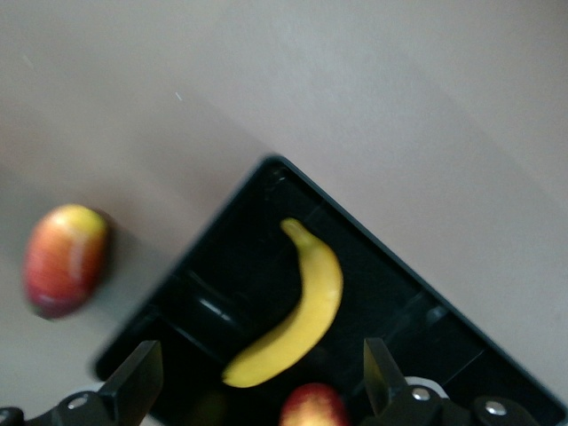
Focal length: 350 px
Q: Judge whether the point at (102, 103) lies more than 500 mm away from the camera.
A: No.
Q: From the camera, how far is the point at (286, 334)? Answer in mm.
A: The camera sees the point at (286, 334) at a depth of 344 mm.
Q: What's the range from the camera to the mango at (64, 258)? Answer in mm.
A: The z-distance from the camera to the mango at (64, 258) is 319 mm.
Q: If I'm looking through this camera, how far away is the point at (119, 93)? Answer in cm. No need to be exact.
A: Measured from the camera, the point at (119, 93) is 33 cm away.
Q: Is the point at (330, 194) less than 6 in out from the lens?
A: No.
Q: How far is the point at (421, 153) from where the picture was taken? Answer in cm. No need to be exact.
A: The range from the camera to the point at (421, 153) is 33 cm.
